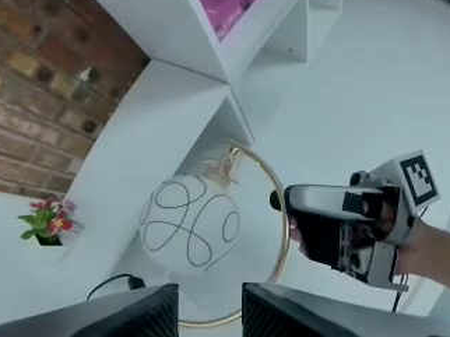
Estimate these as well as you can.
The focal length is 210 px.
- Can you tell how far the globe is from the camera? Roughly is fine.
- Roughly 0.22 metres.
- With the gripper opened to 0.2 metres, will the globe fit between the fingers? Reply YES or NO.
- YES
